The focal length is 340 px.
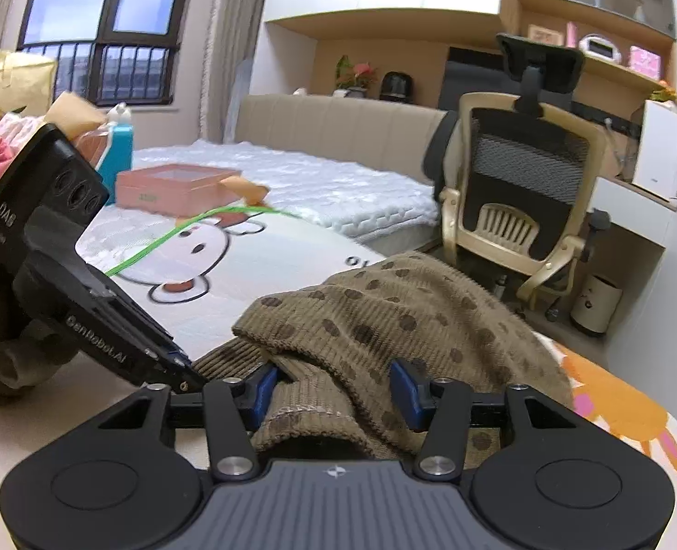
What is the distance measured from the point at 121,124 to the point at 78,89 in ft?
6.824

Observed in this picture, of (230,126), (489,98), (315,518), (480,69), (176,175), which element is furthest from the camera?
(230,126)

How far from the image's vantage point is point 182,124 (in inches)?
94.54

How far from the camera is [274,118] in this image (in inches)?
72.04

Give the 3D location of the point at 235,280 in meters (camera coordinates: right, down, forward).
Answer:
(-0.108, 0.005, 0.353)

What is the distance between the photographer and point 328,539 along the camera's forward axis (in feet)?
0.131

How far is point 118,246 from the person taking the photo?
41.5 centimetres

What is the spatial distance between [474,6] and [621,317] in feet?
5.283

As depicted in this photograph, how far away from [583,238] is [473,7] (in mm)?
1115

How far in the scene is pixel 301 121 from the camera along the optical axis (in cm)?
171.5

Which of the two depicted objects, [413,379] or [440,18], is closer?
[413,379]

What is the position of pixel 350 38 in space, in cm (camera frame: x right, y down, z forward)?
(7.8, -157.5, 192.1)

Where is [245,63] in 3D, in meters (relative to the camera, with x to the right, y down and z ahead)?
(-0.718, -1.657, 2.280)

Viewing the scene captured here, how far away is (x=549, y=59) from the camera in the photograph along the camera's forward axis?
660 millimetres

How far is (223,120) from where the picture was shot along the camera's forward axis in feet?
8.221

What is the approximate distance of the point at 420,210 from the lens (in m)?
0.991

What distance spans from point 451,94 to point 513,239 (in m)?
1.139

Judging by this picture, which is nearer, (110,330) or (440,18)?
(110,330)

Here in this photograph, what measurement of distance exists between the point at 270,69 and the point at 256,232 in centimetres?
203.8

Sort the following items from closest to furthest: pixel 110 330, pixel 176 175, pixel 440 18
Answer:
1. pixel 110 330
2. pixel 176 175
3. pixel 440 18

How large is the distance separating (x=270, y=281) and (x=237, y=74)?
2.686m

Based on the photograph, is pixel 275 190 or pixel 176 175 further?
pixel 275 190

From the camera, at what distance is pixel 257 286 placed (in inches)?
13.63
